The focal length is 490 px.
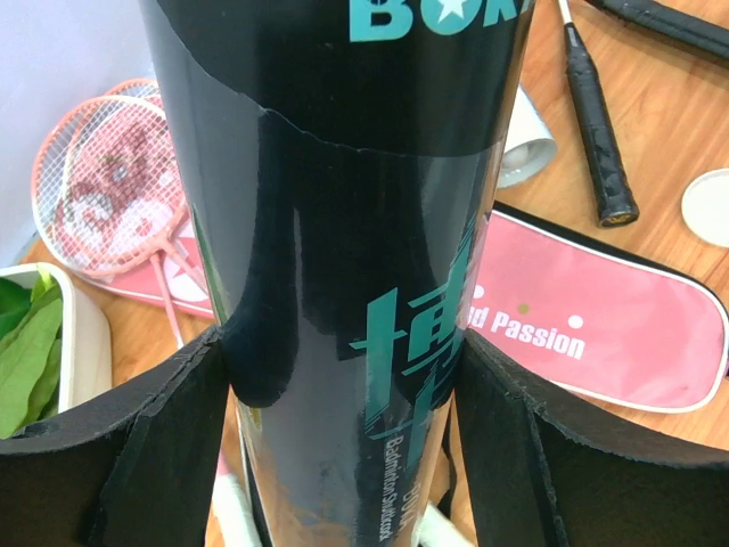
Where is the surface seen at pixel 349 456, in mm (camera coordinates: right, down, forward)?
(-4, 46, 124)

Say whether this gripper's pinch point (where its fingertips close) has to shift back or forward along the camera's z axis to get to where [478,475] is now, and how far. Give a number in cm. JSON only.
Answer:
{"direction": "back", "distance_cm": 3.3}

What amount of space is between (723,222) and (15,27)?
697 millimetres

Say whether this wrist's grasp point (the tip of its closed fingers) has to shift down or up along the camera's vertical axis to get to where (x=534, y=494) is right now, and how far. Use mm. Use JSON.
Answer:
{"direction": "down", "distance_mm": 18}

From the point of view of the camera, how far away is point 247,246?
0.086 m

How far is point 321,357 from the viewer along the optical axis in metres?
0.100

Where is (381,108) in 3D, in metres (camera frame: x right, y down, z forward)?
(0.002, -0.023, 0.068)

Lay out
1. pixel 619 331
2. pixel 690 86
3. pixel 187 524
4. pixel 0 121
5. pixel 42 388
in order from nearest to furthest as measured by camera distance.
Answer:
pixel 187 524 < pixel 619 331 < pixel 690 86 < pixel 42 388 < pixel 0 121

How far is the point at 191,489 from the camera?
102 mm

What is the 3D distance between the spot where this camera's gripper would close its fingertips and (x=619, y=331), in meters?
0.289

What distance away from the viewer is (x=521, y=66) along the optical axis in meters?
0.080

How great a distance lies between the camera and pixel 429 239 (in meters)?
0.086

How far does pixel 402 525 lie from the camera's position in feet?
0.530

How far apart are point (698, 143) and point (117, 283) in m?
0.558

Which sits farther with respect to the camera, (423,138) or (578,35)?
(578,35)

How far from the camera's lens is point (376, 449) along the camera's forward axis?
0.408ft

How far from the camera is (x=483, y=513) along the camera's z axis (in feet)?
0.366

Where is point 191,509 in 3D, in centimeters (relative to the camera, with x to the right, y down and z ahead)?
(-3.7, 5.0, 10.2)

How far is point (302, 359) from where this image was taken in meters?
0.101

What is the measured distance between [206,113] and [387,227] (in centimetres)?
3.3

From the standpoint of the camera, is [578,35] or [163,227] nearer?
[578,35]

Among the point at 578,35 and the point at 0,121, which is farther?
the point at 0,121

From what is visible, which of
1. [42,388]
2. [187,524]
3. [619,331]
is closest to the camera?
[187,524]

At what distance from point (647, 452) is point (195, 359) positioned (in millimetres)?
89

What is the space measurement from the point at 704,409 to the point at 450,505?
0.193 meters

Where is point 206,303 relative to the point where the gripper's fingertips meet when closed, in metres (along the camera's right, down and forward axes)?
(-0.146, 0.010, 0.322)

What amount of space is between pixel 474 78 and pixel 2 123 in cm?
65.7
